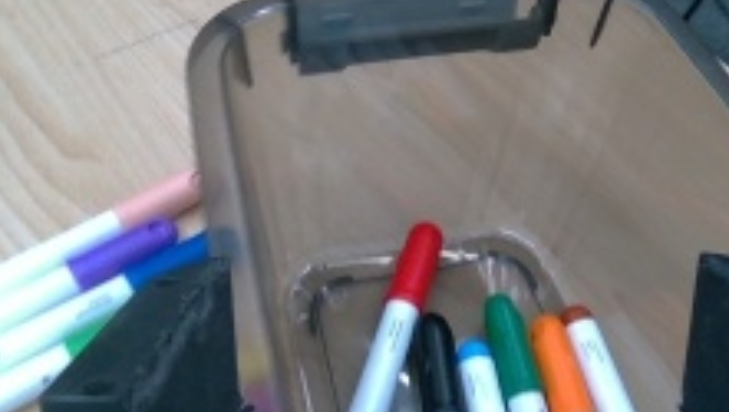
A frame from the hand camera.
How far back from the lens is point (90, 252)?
~307 millimetres

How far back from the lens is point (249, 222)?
~181 millimetres

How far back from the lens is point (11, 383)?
~269 millimetres

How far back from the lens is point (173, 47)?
~412 millimetres

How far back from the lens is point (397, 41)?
~254 millimetres

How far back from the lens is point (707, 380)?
~90 millimetres

